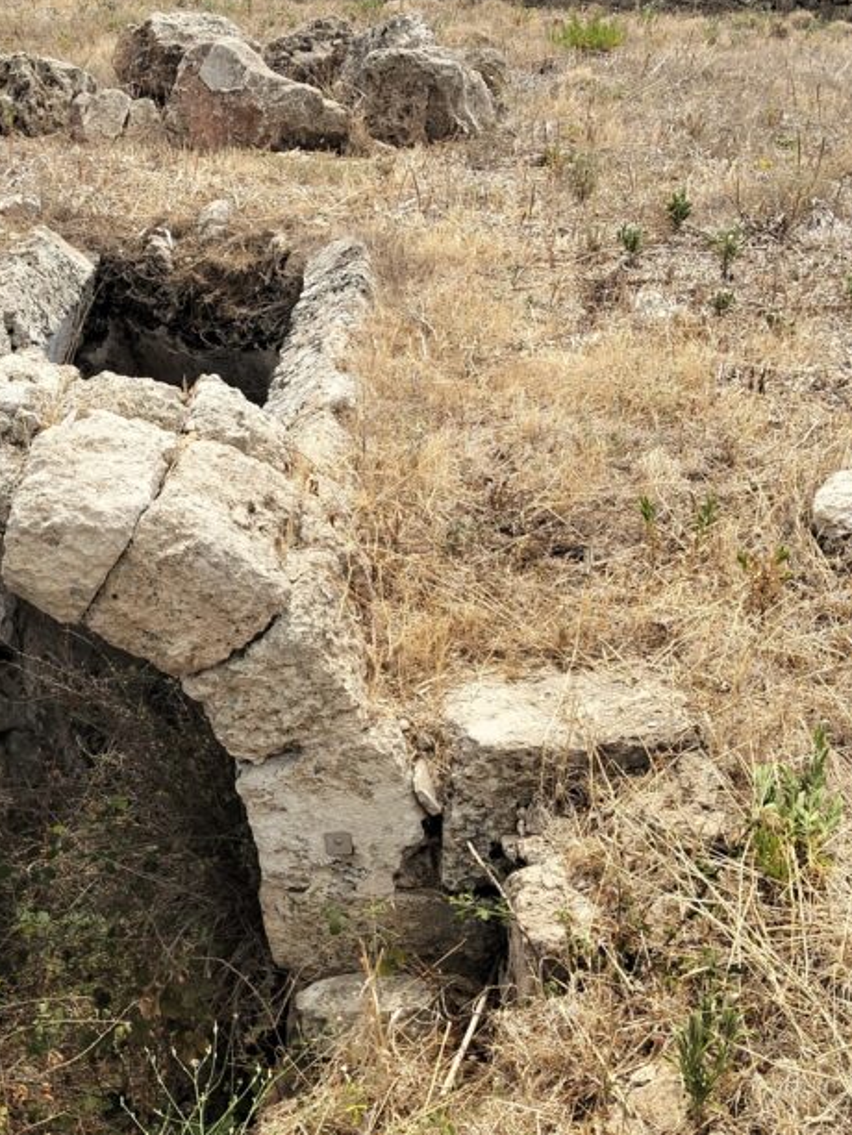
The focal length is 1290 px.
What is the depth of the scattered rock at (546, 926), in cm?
359.8
